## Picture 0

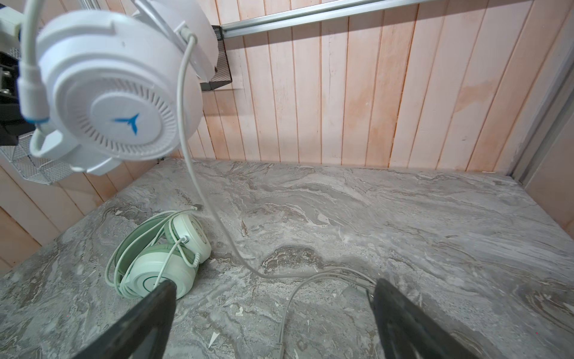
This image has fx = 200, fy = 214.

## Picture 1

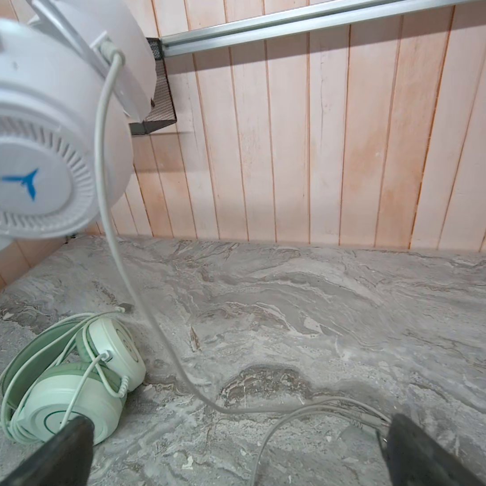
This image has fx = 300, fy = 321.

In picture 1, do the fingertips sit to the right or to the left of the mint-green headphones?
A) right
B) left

A

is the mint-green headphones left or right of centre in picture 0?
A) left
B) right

A

